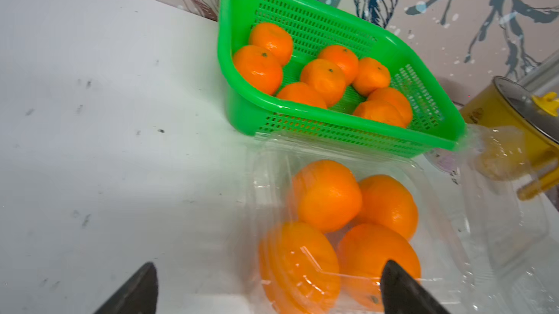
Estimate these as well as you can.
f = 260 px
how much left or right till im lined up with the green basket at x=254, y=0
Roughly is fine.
Left 2 centimeters.

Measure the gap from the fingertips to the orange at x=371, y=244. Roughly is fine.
17 centimeters.

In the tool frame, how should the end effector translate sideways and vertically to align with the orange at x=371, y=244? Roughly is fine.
Right 9 centimeters / down 10 centimeters.

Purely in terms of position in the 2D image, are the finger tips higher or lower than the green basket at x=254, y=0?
Lower.

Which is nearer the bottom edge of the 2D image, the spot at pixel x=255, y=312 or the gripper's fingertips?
The spot at pixel x=255, y=312.

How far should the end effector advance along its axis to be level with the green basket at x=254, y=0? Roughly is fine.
40 centimeters.

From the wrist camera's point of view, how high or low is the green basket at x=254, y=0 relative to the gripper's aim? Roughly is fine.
Up 7 centimeters.

